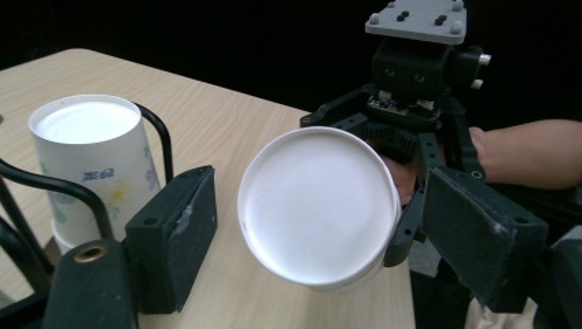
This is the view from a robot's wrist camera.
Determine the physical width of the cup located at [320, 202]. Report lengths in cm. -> 5.2
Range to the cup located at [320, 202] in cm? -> 9.8
